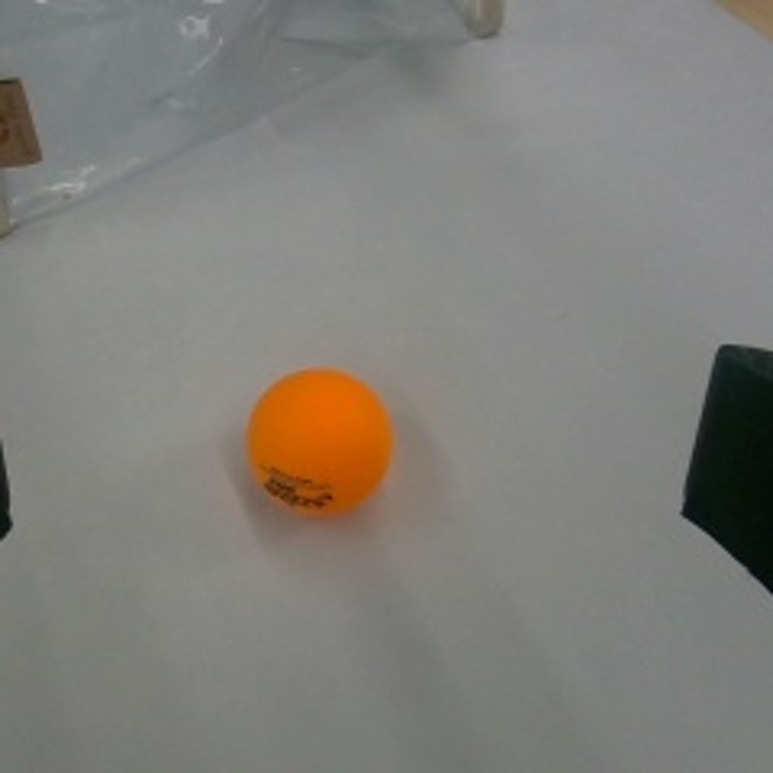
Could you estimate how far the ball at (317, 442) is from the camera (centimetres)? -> 17.6 cm
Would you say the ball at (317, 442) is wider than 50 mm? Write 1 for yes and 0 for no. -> 0
